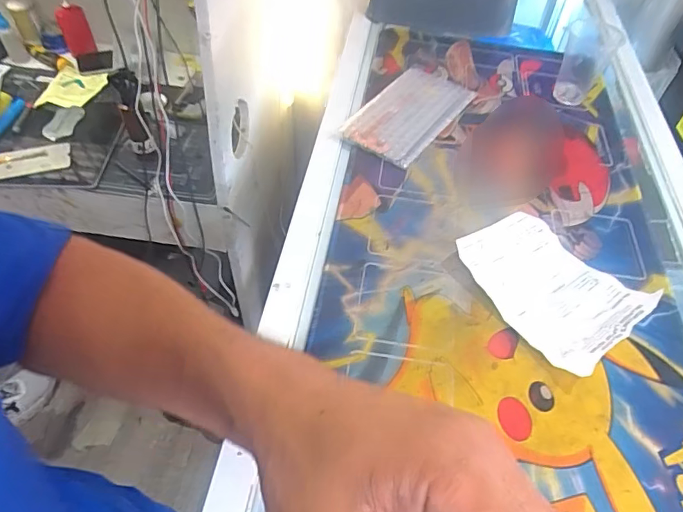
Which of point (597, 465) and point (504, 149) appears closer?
point (597, 465)

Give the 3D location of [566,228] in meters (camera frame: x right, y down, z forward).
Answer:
(0.212, -0.026, 0.447)

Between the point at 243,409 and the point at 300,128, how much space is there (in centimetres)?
105.0

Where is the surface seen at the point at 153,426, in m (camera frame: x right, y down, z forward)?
(-0.501, 0.457, 1.336)

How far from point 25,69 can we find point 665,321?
4.146 ft

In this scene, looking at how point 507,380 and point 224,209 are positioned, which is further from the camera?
point 224,209

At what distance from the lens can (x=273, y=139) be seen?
1.22 m

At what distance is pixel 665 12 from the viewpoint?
31.08 inches

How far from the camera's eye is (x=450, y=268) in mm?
412

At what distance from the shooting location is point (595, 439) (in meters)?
0.33

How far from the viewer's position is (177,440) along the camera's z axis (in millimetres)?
1316

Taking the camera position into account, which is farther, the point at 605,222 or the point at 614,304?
the point at 605,222

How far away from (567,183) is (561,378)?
0.23 m

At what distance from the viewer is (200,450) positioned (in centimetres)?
129.8

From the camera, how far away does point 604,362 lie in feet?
1.18

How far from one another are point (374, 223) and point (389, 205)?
1.17 inches

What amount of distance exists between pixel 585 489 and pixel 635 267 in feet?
0.70

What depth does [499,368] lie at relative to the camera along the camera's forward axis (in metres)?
0.35

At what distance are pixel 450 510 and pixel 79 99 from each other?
1131mm

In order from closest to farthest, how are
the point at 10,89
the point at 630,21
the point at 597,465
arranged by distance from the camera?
1. the point at 597,465
2. the point at 630,21
3. the point at 10,89

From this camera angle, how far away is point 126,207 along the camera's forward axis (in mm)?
871

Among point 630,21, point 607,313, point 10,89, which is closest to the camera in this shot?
point 607,313

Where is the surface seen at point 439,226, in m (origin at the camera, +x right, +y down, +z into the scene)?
(0.090, -0.027, 0.442)
